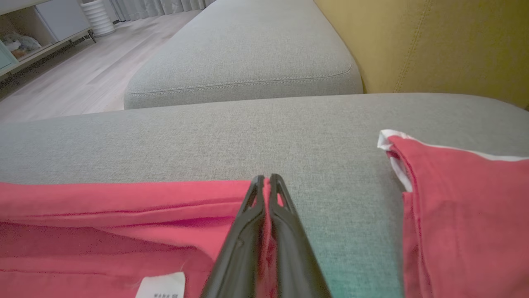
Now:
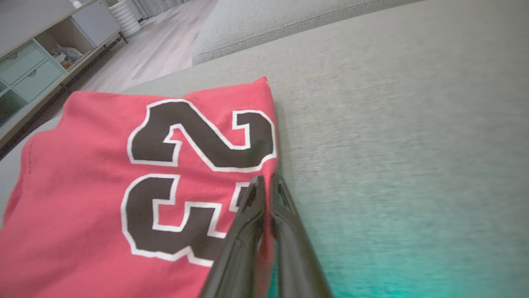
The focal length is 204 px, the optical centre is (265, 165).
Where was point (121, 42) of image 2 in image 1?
[89, 40]
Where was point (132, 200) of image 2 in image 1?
out of view
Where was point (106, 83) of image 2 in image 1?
[61, 80]
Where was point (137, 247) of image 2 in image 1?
out of view
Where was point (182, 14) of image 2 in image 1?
[159, 26]
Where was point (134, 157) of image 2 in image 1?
out of view
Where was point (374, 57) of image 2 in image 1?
[202, 165]
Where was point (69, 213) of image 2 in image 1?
out of view
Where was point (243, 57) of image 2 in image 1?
[132, 125]
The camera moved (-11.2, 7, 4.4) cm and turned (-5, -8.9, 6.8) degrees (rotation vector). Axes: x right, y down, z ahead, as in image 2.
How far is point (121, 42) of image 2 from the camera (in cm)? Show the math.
In image 1: (89, 40)
Lens distortion: too large to triangulate
Depth by eye ≈ 258.1 cm
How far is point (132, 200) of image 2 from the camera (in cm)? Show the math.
In image 1: out of view, so can't triangulate
Depth by eye ≈ 10.6 cm
